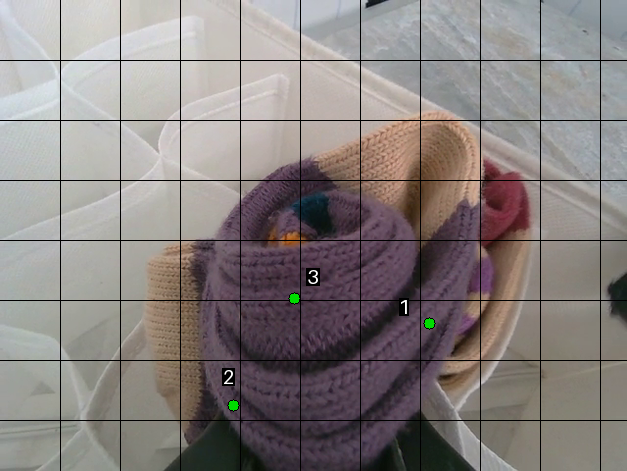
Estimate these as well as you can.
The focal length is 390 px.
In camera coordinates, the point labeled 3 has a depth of 6.0 centimeters.
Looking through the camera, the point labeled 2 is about 6.1 centimeters away.
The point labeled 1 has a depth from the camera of 6.6 centimeters.
